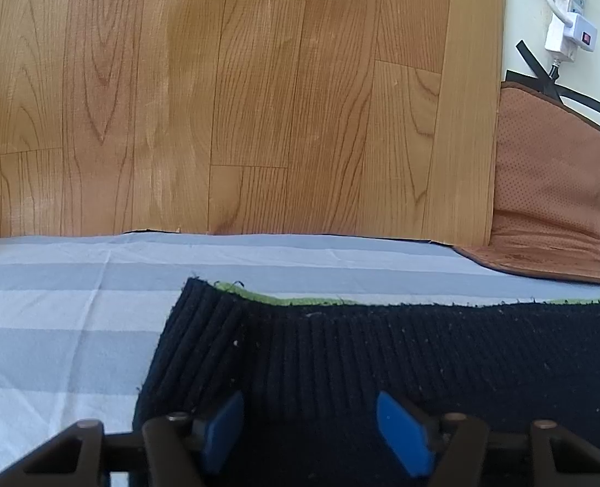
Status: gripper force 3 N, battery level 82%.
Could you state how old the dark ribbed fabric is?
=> Its age cannot be determined.
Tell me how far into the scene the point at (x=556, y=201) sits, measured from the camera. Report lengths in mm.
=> It's 561 mm away.
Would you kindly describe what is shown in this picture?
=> The picture shows a dark ribbed fabric item lying on a striped cloth beneath a gripper, with a wood-patterned surface, a brown textured material and some white electrical equipment in the background.
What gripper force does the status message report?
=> 3 N.
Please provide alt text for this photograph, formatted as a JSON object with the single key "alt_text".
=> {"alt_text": "A gripper with blue-tipped fingers over dark ribbed fabric on a striped cloth, with a wood-patterned panel behind."}
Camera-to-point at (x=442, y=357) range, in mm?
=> About 170 mm.
